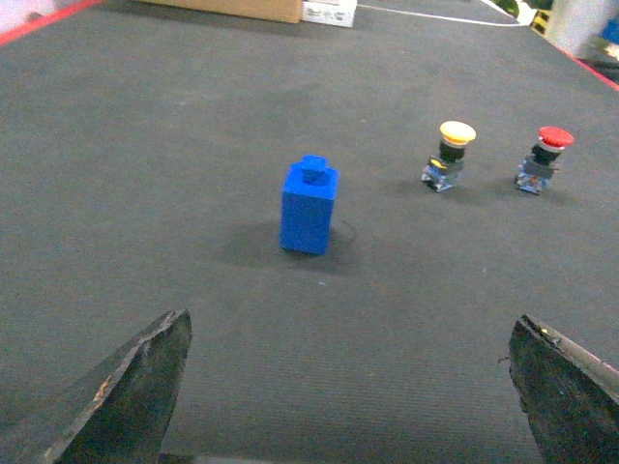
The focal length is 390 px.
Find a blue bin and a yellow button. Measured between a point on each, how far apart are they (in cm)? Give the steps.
Blue bin: pixel (310, 186), depth ≈ 34.4 cm
Yellow button: pixel (456, 132), depth ≈ 44.2 cm
Gap in the image plane ≈ 18.0 cm
Depth gap = 44.2 − 34.4 = 9.8 cm
Straight-line distance = √(gap in the image plane² + depth gap²) = √(18.0² + 9.8²) = 20.5 cm
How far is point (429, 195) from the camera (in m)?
0.48
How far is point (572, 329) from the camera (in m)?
0.35
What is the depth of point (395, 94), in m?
0.74
